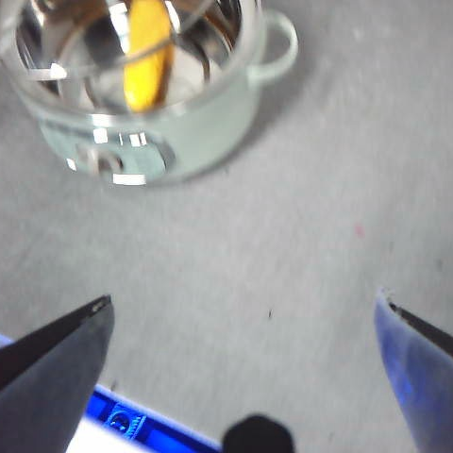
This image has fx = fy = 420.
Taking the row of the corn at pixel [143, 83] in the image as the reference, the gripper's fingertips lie below it.
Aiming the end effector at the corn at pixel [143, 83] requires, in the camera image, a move up.
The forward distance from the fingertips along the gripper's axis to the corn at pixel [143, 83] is 0.336 m.
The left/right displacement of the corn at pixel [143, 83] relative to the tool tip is 0.107 m left.
